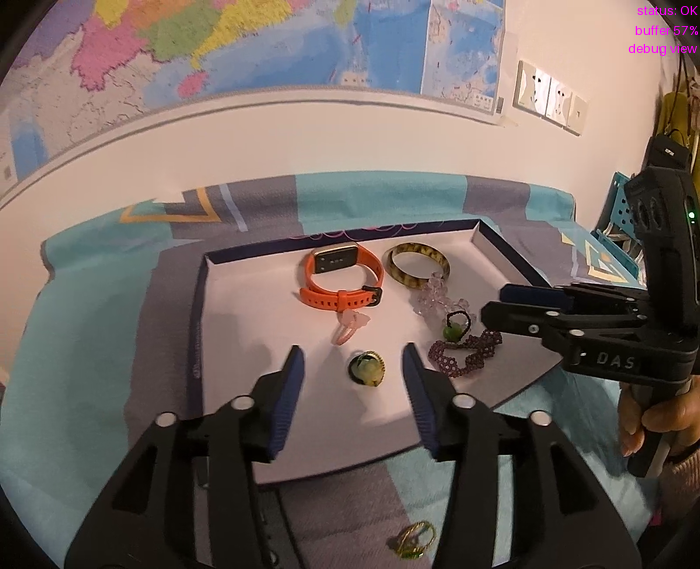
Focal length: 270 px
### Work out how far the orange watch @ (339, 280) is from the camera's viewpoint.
23.5 cm

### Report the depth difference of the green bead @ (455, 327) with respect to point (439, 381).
10.3 cm

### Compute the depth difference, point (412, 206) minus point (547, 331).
24.4 cm

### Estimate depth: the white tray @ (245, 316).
19.8 cm

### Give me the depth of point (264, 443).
6.3 cm

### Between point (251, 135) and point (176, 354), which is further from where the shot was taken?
point (251, 135)

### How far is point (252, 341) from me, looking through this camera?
18.2 cm

